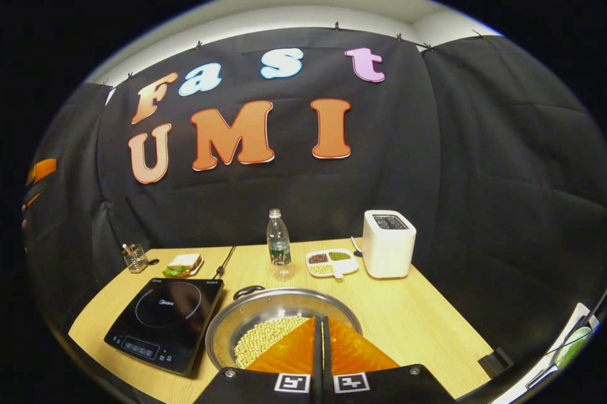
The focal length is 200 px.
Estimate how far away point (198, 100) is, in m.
0.565
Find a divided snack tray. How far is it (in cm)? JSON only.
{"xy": [325, 267], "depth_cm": 59.2}
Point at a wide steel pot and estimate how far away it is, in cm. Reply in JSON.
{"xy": [260, 305], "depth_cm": 37.4}
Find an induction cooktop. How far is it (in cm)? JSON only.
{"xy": [175, 317], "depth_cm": 31.2}
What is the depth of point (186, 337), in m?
0.268
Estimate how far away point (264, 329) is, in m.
0.348
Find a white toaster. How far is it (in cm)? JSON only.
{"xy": [387, 242], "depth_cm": 49.4}
